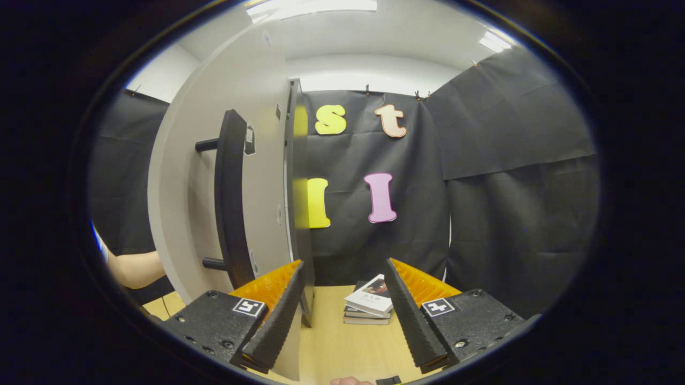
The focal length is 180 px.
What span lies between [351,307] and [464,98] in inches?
48.78

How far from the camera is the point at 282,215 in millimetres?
392

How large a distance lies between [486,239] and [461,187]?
0.347 metres

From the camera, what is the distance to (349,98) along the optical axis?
0.951 metres

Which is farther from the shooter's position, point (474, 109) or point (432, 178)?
point (432, 178)

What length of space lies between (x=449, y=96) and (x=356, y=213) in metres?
0.956

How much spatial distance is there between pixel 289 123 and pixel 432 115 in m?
0.930

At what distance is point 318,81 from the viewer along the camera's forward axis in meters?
0.945

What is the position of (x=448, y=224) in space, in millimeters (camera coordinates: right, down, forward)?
(630, 190, 890)

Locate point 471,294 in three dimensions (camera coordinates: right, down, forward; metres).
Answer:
(0.071, 0.062, 0.060)

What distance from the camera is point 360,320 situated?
508 millimetres

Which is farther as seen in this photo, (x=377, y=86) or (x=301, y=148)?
(x=377, y=86)

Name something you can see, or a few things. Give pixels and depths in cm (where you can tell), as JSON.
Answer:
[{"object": "tag", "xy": [249, 140]}, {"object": "door", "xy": [187, 187]}, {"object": "top book", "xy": [369, 302], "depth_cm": 52.0}]

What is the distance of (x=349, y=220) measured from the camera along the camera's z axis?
3.022 feet

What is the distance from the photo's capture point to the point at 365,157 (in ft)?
3.048

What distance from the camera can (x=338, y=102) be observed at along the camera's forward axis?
948mm

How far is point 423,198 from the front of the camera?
901mm

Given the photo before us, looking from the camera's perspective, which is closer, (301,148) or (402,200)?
(301,148)
